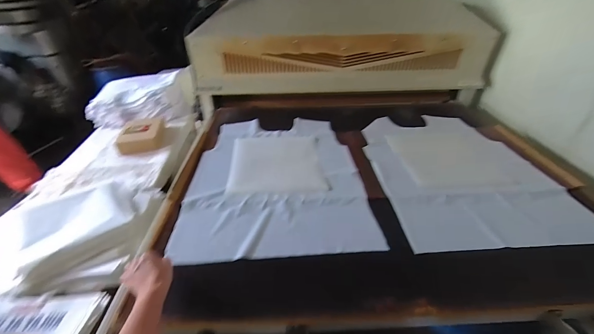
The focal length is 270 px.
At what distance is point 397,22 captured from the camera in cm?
117.5

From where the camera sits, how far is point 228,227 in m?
0.723

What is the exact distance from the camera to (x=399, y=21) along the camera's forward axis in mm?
1170

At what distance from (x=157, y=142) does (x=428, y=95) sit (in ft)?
5.096

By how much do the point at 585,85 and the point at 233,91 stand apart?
1.409 metres

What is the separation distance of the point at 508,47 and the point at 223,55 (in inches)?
57.46

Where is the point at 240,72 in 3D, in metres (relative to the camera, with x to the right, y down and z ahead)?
(-0.263, -0.438, 1.273)

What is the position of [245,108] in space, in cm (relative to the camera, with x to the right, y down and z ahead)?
(-24.9, -28.6, 133.7)

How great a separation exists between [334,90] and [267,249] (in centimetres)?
94.5

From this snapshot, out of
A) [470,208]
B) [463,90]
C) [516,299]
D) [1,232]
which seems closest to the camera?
[516,299]

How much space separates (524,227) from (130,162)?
1.609m

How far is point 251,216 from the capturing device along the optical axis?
752 millimetres

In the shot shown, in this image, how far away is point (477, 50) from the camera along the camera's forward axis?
125.3cm

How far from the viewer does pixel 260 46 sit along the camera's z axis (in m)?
1.196

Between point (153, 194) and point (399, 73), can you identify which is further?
point (399, 73)

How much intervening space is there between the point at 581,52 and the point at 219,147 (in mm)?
1432

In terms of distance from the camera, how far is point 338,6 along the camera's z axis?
3.687 feet

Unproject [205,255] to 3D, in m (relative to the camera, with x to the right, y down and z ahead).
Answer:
(-0.220, 0.211, 0.656)

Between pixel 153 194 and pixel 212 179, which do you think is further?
pixel 153 194

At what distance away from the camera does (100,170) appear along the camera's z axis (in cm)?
134.4

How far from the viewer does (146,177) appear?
1.292 metres

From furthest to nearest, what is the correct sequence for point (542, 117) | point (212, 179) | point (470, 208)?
1. point (542, 117)
2. point (212, 179)
3. point (470, 208)

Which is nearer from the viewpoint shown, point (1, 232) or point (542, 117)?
point (1, 232)
